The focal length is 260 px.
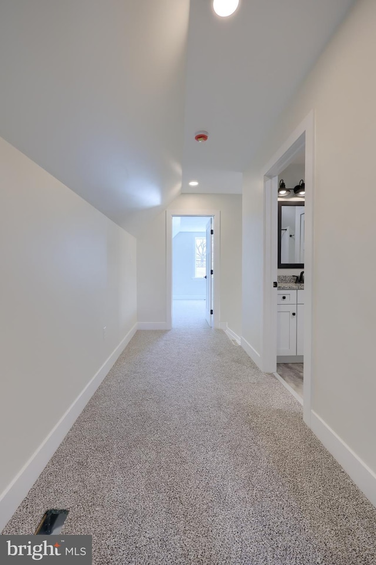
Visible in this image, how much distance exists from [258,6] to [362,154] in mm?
838

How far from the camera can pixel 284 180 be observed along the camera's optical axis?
312 cm

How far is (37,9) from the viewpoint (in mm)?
767

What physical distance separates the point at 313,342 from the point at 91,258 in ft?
5.50

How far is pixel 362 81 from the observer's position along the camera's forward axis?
3.71 ft

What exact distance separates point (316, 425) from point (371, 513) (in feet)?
1.61

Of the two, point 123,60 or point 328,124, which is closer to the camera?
point 123,60

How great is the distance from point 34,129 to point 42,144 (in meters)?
0.09

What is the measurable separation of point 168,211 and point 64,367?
10.3ft

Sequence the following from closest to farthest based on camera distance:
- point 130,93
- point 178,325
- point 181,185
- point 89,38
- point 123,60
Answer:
point 89,38 → point 123,60 → point 130,93 → point 181,185 → point 178,325

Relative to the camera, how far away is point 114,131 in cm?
151

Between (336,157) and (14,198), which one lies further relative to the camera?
(336,157)

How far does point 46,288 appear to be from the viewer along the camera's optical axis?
132cm

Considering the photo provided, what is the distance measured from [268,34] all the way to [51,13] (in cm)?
110

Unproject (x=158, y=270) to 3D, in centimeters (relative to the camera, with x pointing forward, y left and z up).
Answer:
(425, 49, 20)

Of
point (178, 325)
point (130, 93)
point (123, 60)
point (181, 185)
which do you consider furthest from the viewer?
point (178, 325)

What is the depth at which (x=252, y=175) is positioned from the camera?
279cm

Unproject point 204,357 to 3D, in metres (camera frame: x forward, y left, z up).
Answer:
(2.87, -0.18, -0.84)

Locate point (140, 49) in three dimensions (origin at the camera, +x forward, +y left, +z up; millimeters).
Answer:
(1177, 220, 1073)

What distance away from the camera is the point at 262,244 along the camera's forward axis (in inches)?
96.9

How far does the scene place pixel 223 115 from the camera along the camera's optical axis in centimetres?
204

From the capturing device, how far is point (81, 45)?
942 millimetres

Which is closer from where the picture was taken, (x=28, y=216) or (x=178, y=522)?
(x=178, y=522)
